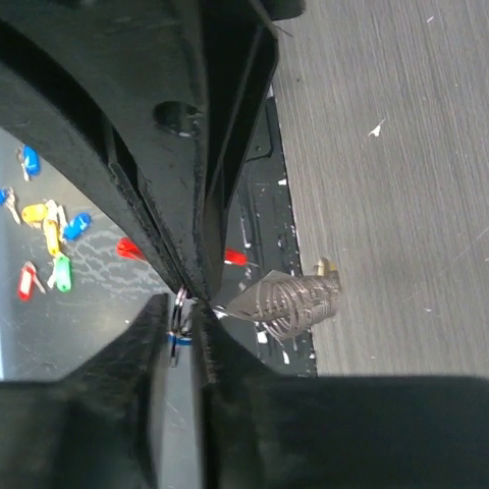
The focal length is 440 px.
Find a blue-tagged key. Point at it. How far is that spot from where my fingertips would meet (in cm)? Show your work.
Where the fingertips would meet: at (178, 303), depth ≈ 14.9 cm
Blue-tagged key: at (79, 223), depth ≈ 61.1 cm
Ahead = object depth - fingertip depth = 61.1 - 14.9 = 46.2 cm
Right of the fingertips ≈ -14.6 cm
Down from the fingertips ≈ -5.5 cm
Straight-line distance = sqrt(ahead^2 + right^2 + down^2) = sqrt(46.2^2 + (-14.6)^2 + (-5.5)^2) = 48.8 cm
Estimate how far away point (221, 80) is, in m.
0.10
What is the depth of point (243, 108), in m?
0.12
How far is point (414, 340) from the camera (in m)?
0.44
